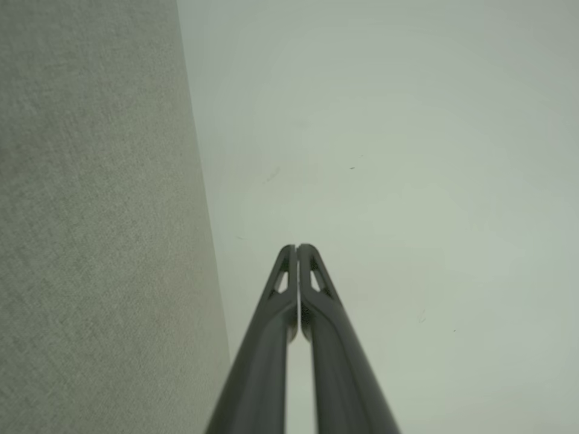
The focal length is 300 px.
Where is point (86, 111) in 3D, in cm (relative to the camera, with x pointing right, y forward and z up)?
(-11.7, 17.0, 6.1)

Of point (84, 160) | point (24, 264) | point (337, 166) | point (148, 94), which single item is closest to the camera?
point (24, 264)

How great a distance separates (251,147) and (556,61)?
576 millimetres

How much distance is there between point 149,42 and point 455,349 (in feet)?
2.923

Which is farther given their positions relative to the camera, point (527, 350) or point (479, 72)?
point (527, 350)

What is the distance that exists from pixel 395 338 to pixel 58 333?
754 mm

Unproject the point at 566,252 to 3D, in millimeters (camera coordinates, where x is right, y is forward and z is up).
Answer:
(641, 647, -81)

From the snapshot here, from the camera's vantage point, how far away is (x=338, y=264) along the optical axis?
731 millimetres

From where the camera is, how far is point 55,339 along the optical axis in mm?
145

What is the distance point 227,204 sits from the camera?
2.160 ft

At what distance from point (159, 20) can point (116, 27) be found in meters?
0.082

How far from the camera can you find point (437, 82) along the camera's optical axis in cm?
54.0

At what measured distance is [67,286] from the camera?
154 millimetres

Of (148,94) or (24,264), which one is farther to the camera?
(148,94)

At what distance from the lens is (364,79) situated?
1.775 feet

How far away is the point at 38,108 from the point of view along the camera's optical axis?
5.47 inches

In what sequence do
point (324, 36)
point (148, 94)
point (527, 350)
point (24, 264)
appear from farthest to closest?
point (527, 350) → point (324, 36) → point (148, 94) → point (24, 264)

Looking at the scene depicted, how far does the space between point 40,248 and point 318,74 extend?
513mm

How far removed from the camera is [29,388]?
129 mm

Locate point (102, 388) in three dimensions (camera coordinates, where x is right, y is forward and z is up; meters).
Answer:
(-0.118, 0.177, -0.109)

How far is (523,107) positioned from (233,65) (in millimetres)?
547

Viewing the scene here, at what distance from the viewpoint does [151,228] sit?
0.787 feet

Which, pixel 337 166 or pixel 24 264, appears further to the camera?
pixel 337 166
